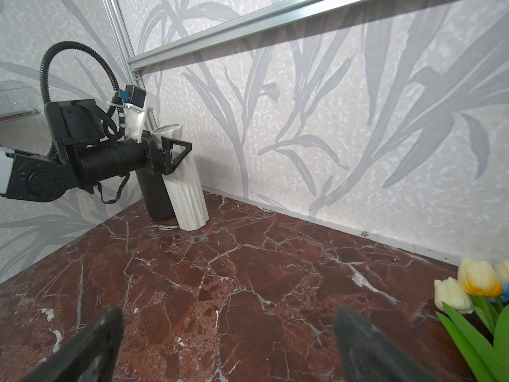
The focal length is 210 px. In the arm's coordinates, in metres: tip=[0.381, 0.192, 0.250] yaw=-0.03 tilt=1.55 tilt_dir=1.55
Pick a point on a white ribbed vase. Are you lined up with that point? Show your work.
White ribbed vase: pixel (188, 192)
Spot straight below the gripper: below the picture
Gap right in the picture ≈ -0.110 m
Gap up in the picture ≈ 0.391 m
Picture right, in the arm's axes = (cos(yaw), sin(yaw)) = (cos(-0.03), sin(-0.03)) = (1.000, -0.030)
Picture up, in the arm's axes = (-sin(yaw), cos(yaw)) = (0.030, 1.000)
Move = gap right × picture right + gap up × picture up = -0.110 × (1.000, -0.030) + 0.391 × (0.030, 1.000) = (-0.098, 0.394) m
Goal = tip + move = (0.381, 0.192) + (-0.098, 0.394) = (0.283, 0.586) m
Distance to move = √((-0.098)² + 0.394²) = 0.406 m
Lined up (within 0.02 m)? 0.406 ≥ 0.02, so no
